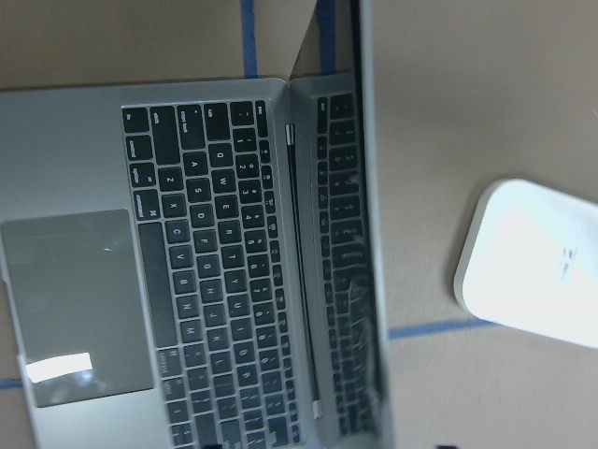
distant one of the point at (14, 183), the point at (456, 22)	point at (456, 22)
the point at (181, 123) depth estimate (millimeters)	311
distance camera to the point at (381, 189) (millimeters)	351
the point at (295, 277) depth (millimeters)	339
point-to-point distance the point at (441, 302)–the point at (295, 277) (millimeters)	131
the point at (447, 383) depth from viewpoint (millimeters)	382
